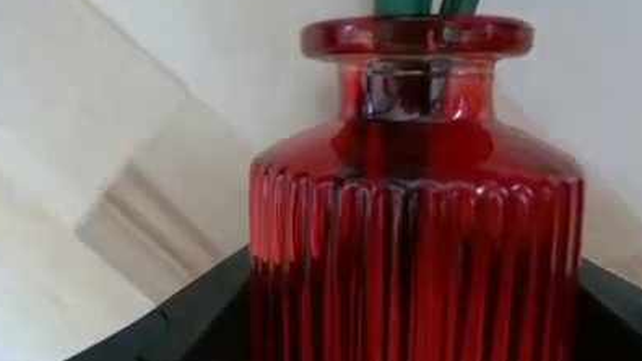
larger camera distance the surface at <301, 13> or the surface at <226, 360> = surface at <301, 13>
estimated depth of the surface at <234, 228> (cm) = 11.8
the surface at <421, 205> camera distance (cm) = 6.5
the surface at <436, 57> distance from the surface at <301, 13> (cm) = 4.6
